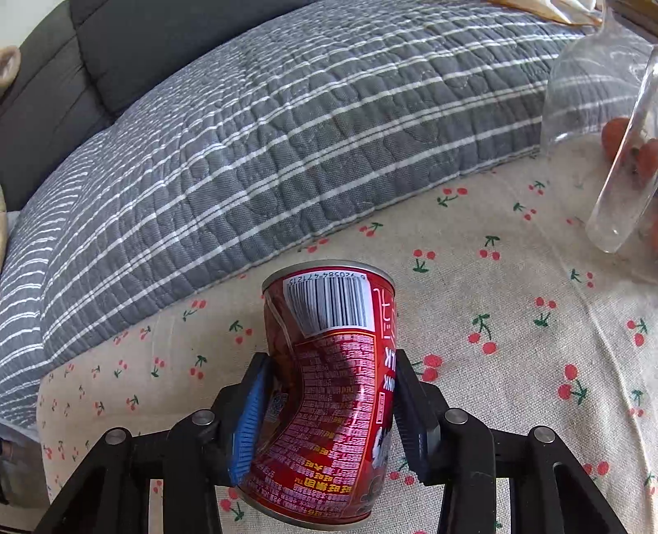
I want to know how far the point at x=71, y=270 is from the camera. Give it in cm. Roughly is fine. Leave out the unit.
18

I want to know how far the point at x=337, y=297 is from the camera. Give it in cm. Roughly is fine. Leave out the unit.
9

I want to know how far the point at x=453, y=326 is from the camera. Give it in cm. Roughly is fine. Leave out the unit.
12

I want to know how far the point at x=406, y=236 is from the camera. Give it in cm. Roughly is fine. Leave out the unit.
15

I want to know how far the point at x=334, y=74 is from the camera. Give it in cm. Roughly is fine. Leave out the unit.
16

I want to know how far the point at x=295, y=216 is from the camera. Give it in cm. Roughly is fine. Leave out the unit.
16

